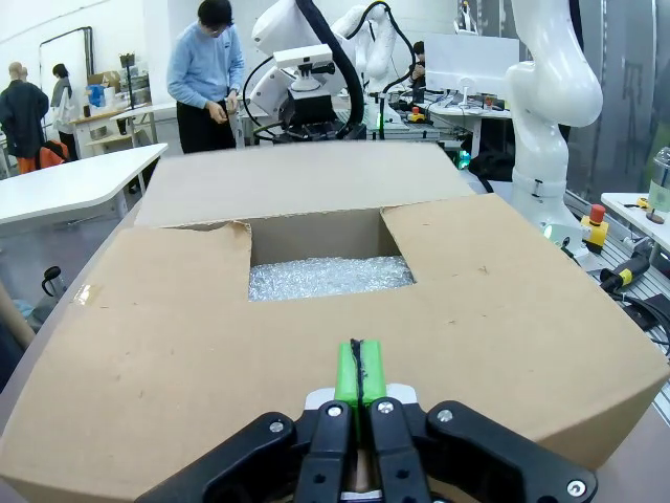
In this image, the depth of the surface at [105, 33] is roughly 385.9cm.
Ranking the surface at [407, 178] and the surface at [214, 239] by depth, the farther comes out as the surface at [407, 178].
Looking through the camera, the surface at [590, 199] is about 298.4cm away.
From where the picture was taken, the surface at [217, 269] is about 24.8cm away.
From the camera's viewpoint, the farther of the surface at [493, 83] and the surface at [389, 204] is the surface at [493, 83].
